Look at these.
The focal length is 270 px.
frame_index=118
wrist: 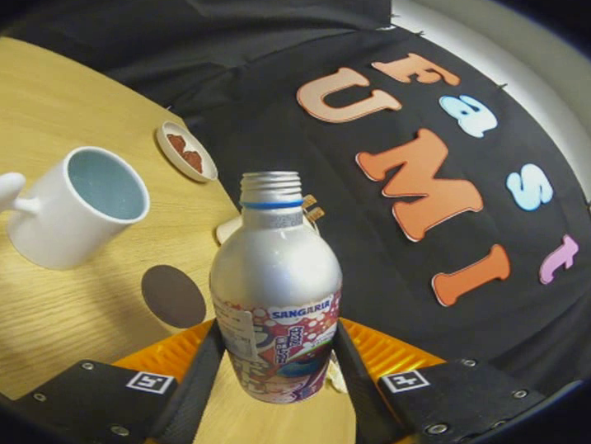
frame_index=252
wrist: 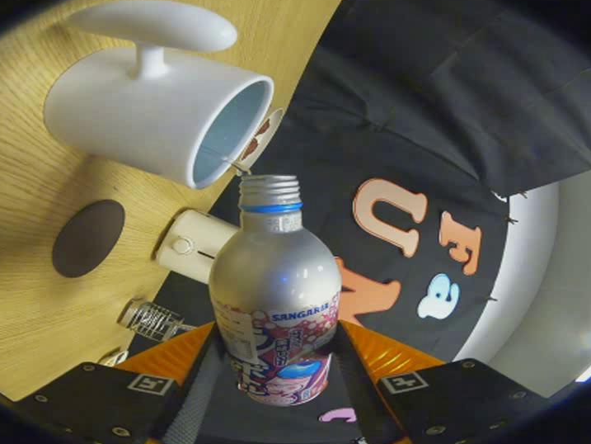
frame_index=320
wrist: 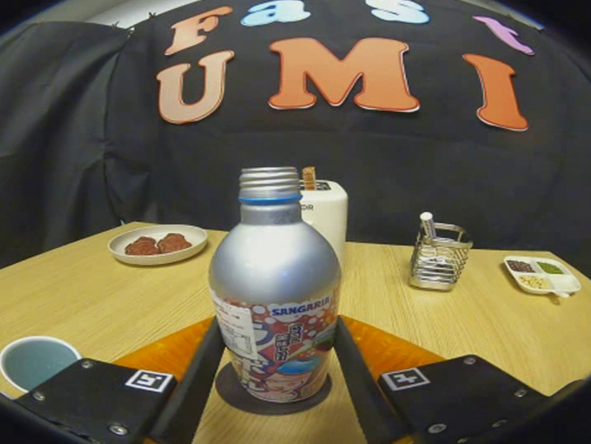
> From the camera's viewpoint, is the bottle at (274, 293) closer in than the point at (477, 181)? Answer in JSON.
{"result": true}
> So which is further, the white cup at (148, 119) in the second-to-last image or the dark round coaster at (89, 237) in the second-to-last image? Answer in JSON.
{"result": "dark round coaster"}
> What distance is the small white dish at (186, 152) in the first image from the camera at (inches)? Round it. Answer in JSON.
{"result_in": 21}
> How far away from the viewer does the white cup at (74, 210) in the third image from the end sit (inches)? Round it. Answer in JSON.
{"result_in": 4}
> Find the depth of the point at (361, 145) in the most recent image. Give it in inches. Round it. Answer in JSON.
{"result_in": 25}
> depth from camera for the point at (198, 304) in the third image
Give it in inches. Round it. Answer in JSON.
{"result_in": 13}
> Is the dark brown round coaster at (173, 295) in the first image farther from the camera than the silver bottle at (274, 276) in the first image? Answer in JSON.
{"result": true}
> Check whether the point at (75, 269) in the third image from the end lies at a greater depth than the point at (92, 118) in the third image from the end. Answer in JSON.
{"result": false}
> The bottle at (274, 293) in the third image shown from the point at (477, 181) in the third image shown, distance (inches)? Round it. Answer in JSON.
{"result_in": 28}
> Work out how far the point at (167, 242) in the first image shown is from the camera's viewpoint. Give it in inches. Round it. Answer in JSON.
{"result_in": 13}
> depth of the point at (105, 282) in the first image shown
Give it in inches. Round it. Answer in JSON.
{"result_in": 7}
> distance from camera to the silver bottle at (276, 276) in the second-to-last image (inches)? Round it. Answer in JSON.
{"result_in": 4}
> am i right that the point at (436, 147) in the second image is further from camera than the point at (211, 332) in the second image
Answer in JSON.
{"result": true}
